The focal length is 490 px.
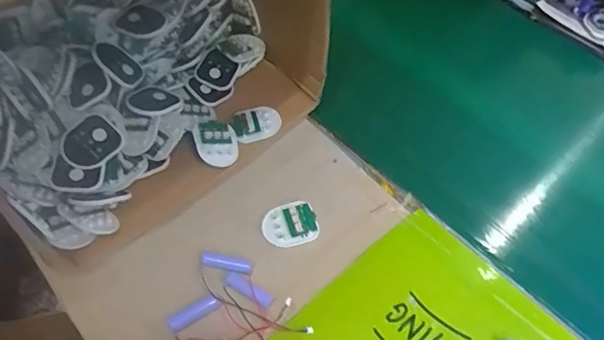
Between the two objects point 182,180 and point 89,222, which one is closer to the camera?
point 89,222

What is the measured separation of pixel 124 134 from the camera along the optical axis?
0.547 meters

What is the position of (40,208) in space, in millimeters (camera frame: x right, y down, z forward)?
(-267, 39, 500)

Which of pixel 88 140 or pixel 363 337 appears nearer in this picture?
pixel 363 337

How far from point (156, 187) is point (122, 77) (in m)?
0.130

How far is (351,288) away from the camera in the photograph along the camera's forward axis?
0.482 m

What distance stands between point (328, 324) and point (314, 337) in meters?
0.020

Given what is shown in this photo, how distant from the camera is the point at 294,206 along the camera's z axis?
53.0 cm

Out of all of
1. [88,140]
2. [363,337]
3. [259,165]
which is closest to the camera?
[363,337]

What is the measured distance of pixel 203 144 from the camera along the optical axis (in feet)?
1.837

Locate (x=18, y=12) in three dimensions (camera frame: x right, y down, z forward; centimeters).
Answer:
(-34.0, -18.9, 58.6)

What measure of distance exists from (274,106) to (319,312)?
0.908 feet

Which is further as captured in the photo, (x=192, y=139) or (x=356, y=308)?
(x=192, y=139)

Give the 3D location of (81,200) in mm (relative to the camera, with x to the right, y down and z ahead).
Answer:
(-227, 31, 506)

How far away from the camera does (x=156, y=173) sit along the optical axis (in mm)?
557

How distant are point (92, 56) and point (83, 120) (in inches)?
2.94

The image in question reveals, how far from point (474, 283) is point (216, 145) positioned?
1.031 feet

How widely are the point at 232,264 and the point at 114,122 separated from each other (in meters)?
0.210

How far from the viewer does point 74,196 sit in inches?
19.95

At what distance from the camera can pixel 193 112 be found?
0.596 metres

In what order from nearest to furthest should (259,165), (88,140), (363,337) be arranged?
(363,337) → (88,140) → (259,165)

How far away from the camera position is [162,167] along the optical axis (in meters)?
0.561

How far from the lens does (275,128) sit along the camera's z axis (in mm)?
589
